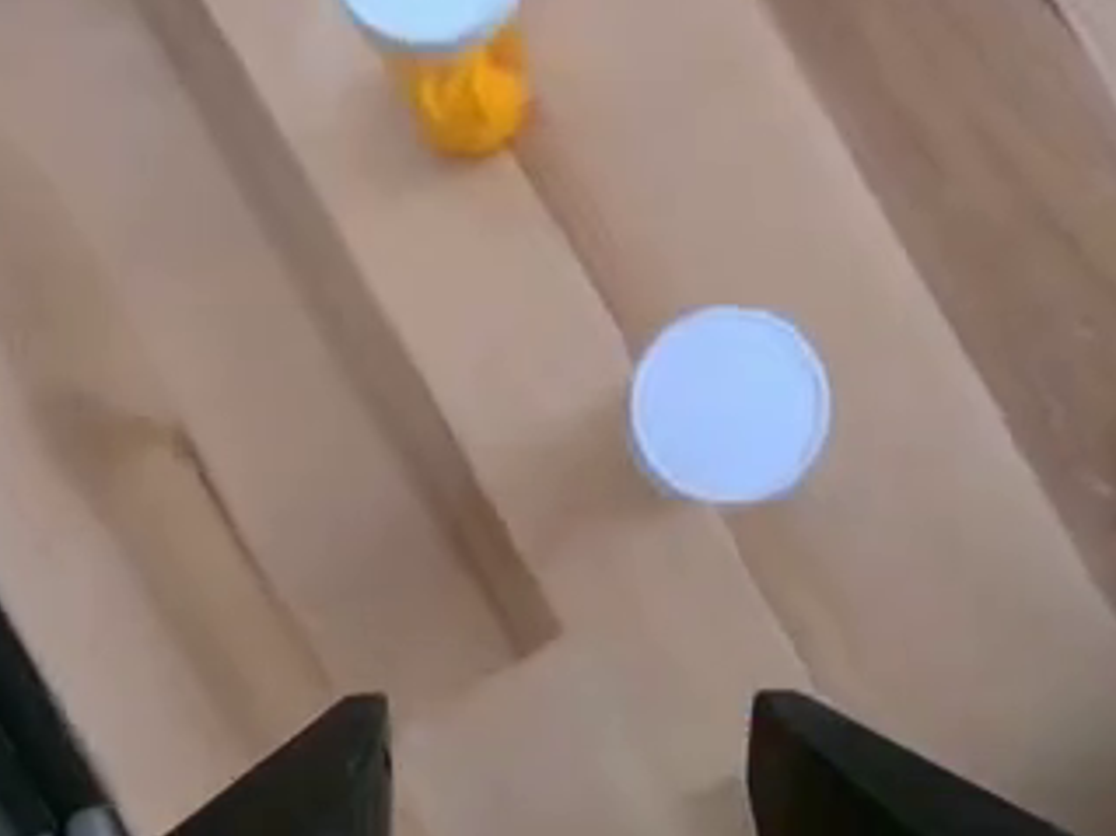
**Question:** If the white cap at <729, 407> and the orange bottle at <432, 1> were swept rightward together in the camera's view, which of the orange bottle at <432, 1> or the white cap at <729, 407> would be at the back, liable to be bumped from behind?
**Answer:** the orange bottle

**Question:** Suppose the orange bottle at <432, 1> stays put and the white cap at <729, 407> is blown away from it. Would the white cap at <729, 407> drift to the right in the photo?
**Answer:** yes

